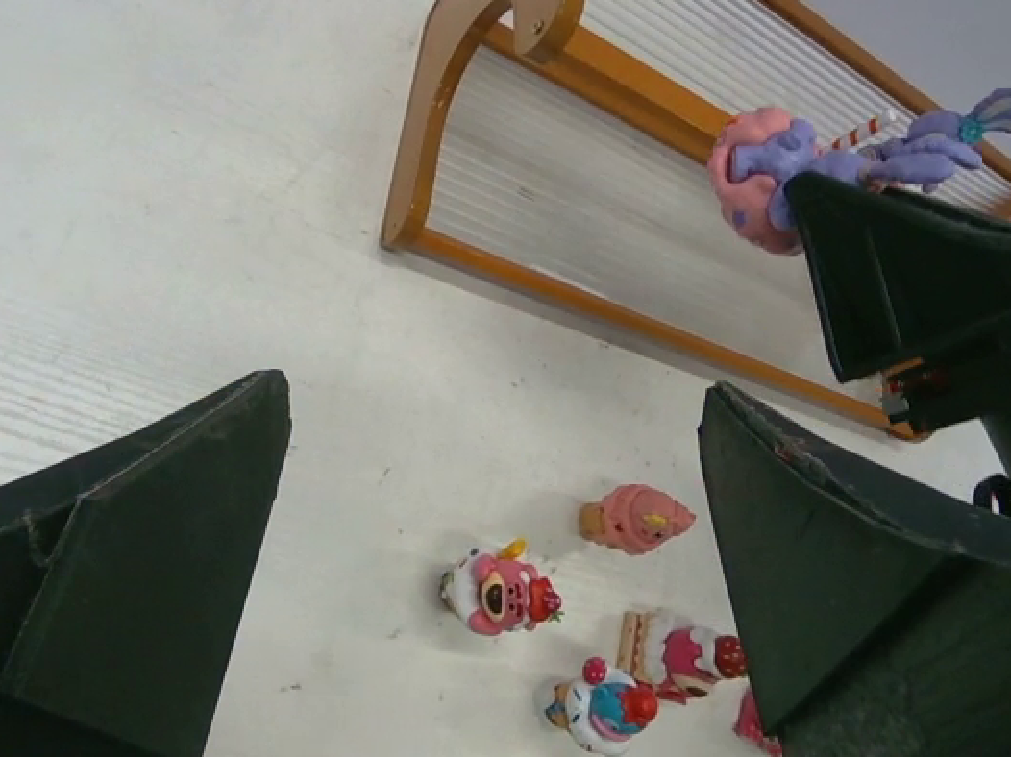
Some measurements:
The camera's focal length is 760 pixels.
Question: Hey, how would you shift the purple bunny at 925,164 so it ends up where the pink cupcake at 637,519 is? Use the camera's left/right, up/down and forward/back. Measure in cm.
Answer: 16.5 cm to the left / 19.2 cm down / 2.2 cm back

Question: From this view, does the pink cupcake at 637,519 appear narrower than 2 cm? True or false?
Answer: false

